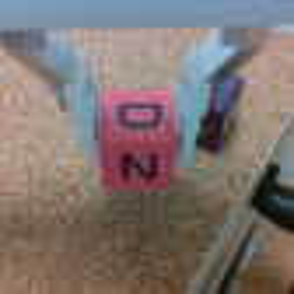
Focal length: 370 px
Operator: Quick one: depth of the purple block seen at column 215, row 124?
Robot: 21.2 centimetres
